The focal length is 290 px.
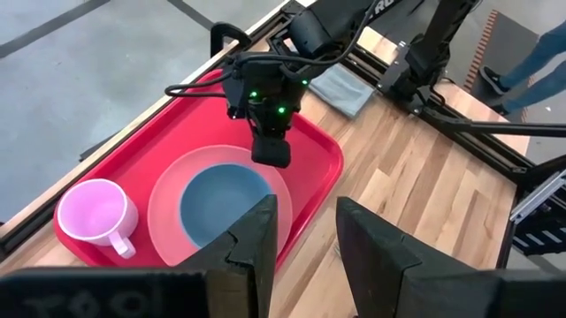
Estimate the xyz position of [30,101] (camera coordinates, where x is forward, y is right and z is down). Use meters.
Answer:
(1.372, -1.232, -0.292)

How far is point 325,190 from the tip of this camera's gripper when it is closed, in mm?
462

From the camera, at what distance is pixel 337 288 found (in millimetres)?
513

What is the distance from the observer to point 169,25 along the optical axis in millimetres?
1753

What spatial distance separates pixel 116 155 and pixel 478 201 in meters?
0.77

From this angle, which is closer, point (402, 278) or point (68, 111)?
point (402, 278)

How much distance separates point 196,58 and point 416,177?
1.48 meters

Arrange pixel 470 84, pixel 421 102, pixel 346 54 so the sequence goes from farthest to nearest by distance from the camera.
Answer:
pixel 470 84 → pixel 421 102 → pixel 346 54

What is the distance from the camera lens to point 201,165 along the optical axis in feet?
1.74

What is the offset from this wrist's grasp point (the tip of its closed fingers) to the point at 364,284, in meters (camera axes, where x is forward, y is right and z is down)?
(-0.028, 0.013, 0.016)

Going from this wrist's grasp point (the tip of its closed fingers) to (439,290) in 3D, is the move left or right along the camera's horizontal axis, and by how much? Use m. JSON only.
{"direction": "right", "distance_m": 0.017}

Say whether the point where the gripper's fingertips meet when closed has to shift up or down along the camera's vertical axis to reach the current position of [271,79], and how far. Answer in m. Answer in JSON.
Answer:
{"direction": "up", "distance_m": 0.128}

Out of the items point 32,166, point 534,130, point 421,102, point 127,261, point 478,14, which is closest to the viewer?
point 127,261

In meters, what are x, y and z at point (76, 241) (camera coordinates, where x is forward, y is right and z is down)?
(0.437, -0.321, 0.124)

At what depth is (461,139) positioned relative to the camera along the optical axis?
2.337 ft

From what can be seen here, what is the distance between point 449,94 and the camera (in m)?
0.77

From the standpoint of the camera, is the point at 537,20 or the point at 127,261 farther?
the point at 537,20

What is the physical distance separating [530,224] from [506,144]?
228mm

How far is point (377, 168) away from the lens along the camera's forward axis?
63.8 centimetres

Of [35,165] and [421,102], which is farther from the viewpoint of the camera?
[35,165]

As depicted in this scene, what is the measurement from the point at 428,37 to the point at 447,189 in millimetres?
337

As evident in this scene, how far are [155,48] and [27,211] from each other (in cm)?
147.0

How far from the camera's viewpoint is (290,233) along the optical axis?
1.719ft

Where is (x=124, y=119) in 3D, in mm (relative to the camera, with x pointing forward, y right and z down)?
(1437, -811, -211)

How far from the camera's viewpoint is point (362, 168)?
24.79 inches

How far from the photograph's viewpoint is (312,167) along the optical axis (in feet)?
1.96

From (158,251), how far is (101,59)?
1.53 metres
